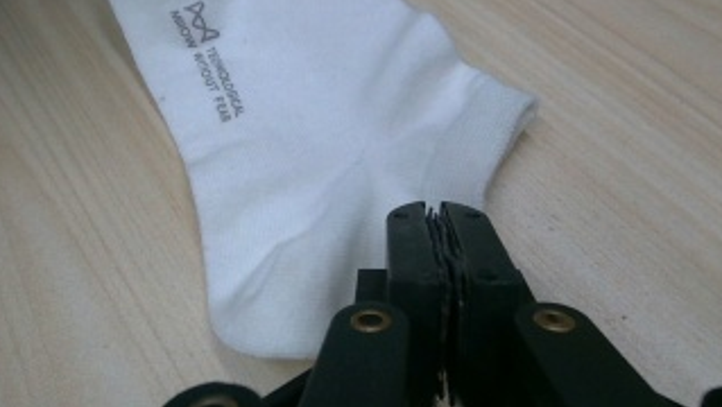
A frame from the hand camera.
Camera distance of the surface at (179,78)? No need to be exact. 140 millimeters
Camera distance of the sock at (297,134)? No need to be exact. 122 millimeters
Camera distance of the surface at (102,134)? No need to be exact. 146 millimeters
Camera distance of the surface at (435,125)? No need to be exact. 117 millimeters
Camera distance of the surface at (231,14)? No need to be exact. 152 millimeters
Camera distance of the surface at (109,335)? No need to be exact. 118 millimeters
